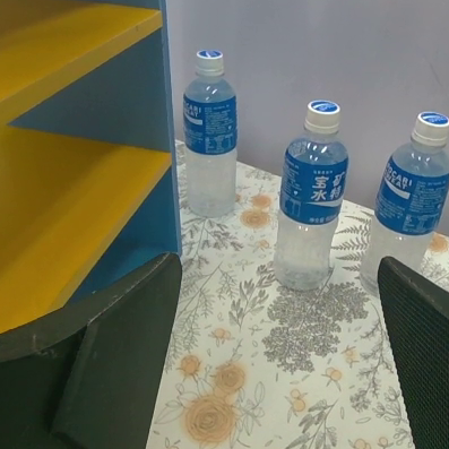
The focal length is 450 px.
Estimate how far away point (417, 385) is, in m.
0.10
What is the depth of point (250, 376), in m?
0.41
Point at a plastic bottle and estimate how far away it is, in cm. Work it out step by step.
Location: (316, 158)
Endpoints: (280, 191), (342, 199)
Size in pixels = √((342 − 280)² + (199 − 191)²) = 63 px
Physical size ≈ 6.1 cm
Depth = focal length × physical size ÷ size in pixels = 450 × 6.1 ÷ 63 = 43.6 cm
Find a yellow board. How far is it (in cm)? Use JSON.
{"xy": [29, 206], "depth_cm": 35.4}
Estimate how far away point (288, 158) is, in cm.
42.1
